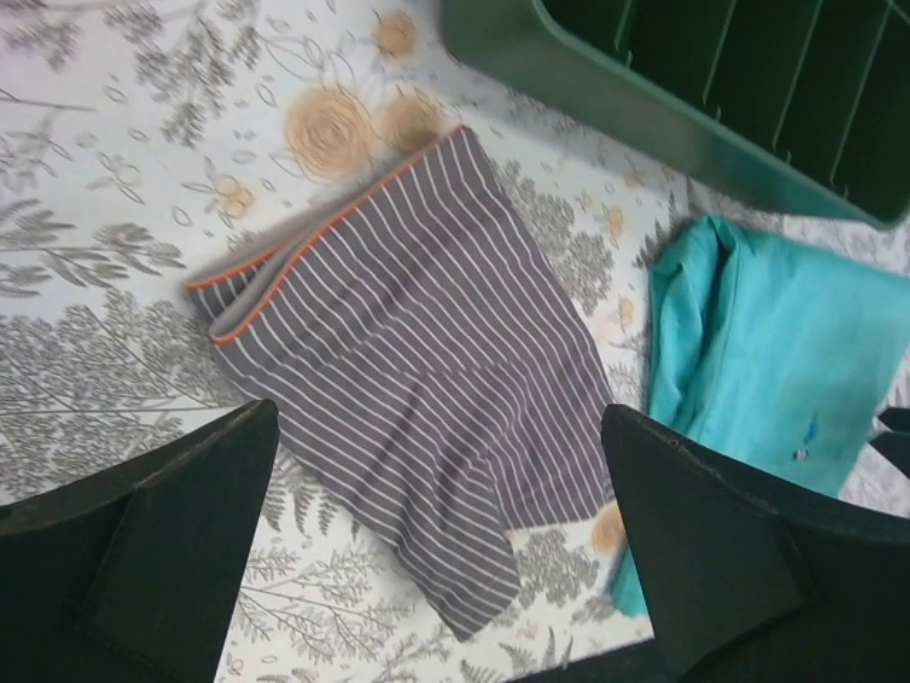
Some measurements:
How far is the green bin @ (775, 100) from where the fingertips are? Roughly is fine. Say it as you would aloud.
two hundred sixty-seven millimetres
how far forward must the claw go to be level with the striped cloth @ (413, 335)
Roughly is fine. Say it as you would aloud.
one hundred three millimetres
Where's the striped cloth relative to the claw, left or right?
left
